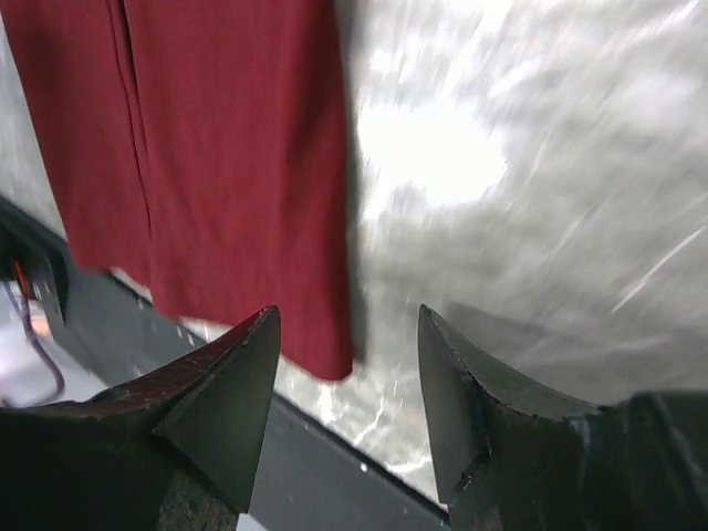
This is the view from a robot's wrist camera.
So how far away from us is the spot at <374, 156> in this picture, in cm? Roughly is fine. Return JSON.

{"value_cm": 15}

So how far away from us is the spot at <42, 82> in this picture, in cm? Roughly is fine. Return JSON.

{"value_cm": 25}

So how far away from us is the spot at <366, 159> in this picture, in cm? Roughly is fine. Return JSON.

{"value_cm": 15}

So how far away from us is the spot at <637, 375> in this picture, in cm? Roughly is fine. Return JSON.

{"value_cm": 12}

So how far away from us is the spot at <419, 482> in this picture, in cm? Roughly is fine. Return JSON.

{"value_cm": 19}

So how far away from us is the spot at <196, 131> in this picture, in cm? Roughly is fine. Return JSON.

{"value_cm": 19}

